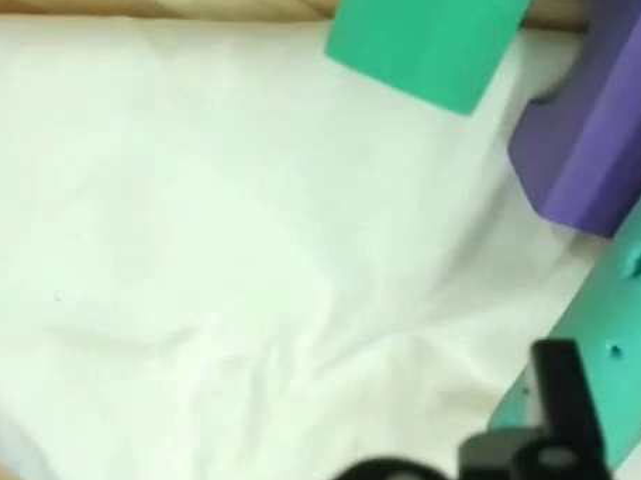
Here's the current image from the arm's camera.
Prompt: Measure how far the spot at (258, 2) and the spot at (490, 306) are from each other.
A: 0.06 meters B: 0.09 meters C: 0.17 meters D: 0.12 meters
Response: D

Prompt: How far away does the spot at (302, 393) sit from the point where this was shot?
A: 0.37 meters B: 0.71 meters
Response: A

Prompt: How far does the spot at (490, 306) lie from the point of view of this shot?
A: 0.22 meters B: 0.34 meters
Response: B

